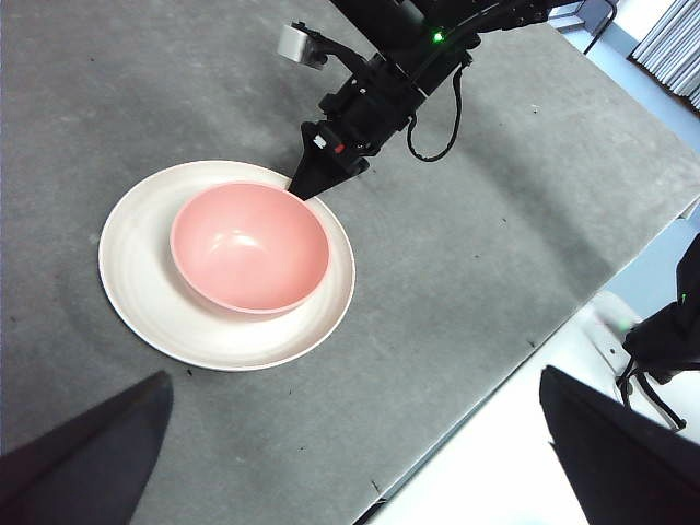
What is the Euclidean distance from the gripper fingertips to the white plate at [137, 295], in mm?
304 millimeters, roughly.

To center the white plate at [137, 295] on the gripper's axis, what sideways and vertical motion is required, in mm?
You'd move 168 millimeters to the left and 84 millimeters down.

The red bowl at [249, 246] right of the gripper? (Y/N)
N

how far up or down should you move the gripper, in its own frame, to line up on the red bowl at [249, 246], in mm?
The up/down move of the end effector in its own frame that lines it up with the red bowl at [249, 246] is 68 millimeters down.

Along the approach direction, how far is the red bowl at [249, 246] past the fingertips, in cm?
Roughly 31.0 centimeters ahead of the tips.

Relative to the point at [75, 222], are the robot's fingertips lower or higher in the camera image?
The robot's fingertips are lower in the camera image.

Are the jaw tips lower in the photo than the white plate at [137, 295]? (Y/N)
Y.

